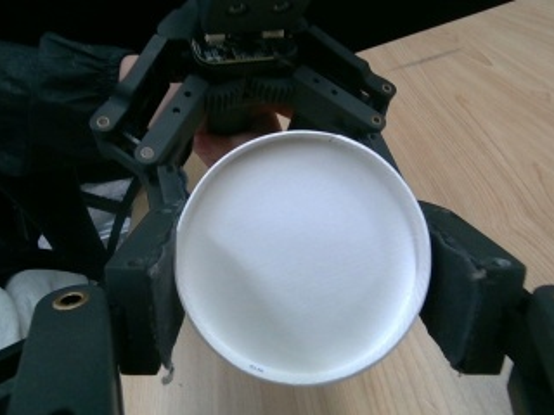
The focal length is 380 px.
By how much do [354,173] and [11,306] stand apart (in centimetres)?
33.9

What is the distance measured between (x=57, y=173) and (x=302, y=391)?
0.383m

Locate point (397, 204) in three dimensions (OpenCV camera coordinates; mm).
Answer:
(25, -1, 80)

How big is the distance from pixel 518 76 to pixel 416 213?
38.4 centimetres

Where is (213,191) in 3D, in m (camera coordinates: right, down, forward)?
(-0.014, -0.004, 0.081)

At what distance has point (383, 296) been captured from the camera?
7.8cm

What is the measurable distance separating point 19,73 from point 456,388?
34.0 centimetres

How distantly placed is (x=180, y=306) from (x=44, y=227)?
468 mm

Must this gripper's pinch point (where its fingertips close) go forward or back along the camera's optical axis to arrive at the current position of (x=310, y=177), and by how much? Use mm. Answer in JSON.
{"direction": "back", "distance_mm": 32}

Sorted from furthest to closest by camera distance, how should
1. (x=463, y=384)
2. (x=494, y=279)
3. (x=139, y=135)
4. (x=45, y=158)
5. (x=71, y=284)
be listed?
(x=71, y=284) → (x=45, y=158) → (x=463, y=384) → (x=139, y=135) → (x=494, y=279)

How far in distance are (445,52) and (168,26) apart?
380mm

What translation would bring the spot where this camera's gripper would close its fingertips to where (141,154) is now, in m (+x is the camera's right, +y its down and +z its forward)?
(-0.058, -0.027, 0.031)

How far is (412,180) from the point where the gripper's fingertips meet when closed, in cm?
23.1

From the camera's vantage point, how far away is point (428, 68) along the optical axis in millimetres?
429

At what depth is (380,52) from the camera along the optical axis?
481mm

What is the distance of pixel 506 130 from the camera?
0.327m

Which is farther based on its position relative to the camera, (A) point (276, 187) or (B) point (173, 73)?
(B) point (173, 73)

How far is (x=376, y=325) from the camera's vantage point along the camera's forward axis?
0.252ft

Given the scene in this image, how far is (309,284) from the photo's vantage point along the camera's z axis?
79mm

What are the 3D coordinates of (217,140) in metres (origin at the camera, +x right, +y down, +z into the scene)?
(-0.033, -0.037, 0.208)

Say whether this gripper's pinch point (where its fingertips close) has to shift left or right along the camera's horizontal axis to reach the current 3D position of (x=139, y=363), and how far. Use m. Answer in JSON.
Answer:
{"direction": "left", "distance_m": 0.031}

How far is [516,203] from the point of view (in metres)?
0.273

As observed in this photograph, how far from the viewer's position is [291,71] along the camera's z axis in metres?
0.178

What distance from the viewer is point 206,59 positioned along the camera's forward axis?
0.163m

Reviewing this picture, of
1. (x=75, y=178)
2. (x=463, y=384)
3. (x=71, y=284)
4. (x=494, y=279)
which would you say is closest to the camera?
(x=494, y=279)

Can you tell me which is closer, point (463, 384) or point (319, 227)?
point (319, 227)
